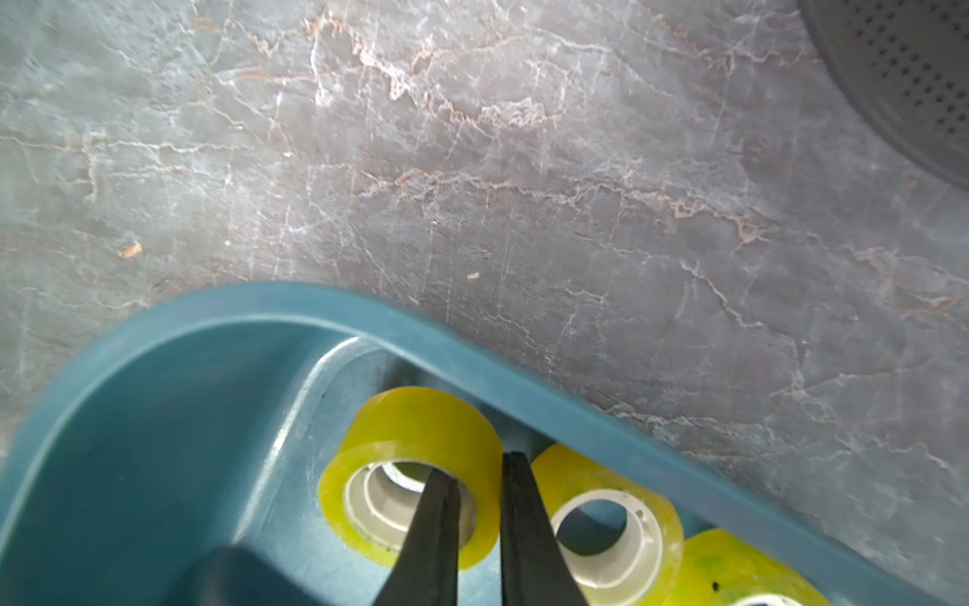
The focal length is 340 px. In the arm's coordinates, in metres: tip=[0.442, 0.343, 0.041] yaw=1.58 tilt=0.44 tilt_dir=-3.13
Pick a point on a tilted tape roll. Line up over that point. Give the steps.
Tilted tape roll: at (419, 419)
Spot straight below the gripper: (479, 487)
Gap right in the image ≈ -0.015 m
Gap up in the image ≈ 0.021 m
Image right, in the arm's axes = (cos(yaw), sin(yaw)) = (cos(1.58), sin(1.58)) = (-0.009, 1.000)
Image up, in the arm's axes = (-sin(yaw), cos(yaw)) = (-1.000, -0.009)
Move = gap right · image right + gap up · image up = -0.015 · (-0.009, 1.000) + 0.021 · (-1.000, -0.009) = (-0.021, -0.015) m
Goal = tip + move = (0.442, 0.343) + (-0.021, -0.015) = (0.421, 0.328) m
Distance to move = √((-0.021)² + (-0.015)²) = 0.026 m
Already lined up (within 0.02 m)? 0.026 ≥ 0.02, so no
